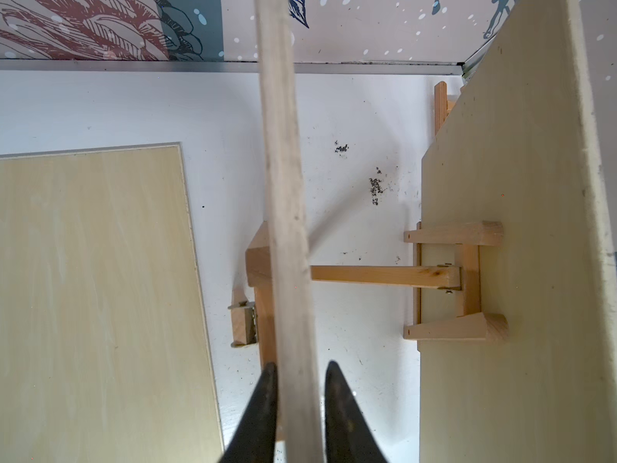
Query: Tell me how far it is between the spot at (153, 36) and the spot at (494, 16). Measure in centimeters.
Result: Roughly 61.2 centimeters in a straight line.
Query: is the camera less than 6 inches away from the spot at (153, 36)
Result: no
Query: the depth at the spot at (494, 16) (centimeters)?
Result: Depth: 50.4 centimeters.
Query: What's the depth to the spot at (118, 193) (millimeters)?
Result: About 337 millimeters from the camera.
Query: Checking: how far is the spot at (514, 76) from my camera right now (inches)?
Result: Roughly 7.8 inches from the viewpoint.
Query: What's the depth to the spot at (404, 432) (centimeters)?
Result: Maybe 42.3 centimeters.
